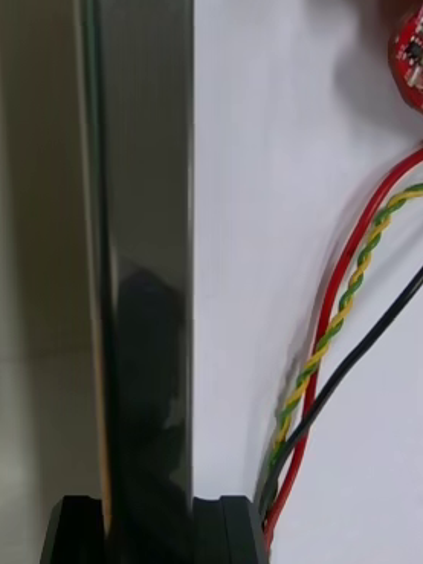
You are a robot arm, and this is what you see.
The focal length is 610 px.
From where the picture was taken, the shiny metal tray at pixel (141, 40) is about 6.3 centimeters away.
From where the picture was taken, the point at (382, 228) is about 12.8 centimeters away.
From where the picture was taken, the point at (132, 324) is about 7.6 centimeters away.
